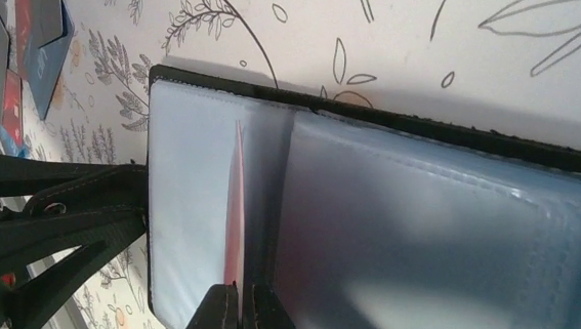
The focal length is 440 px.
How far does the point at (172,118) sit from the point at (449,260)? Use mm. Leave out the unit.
98
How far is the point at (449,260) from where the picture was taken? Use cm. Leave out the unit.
8.8
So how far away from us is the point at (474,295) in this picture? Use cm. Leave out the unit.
8.5
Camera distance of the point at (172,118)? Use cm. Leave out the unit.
14.7
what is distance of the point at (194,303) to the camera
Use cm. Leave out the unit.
15.4
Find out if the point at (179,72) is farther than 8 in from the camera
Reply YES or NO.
NO.
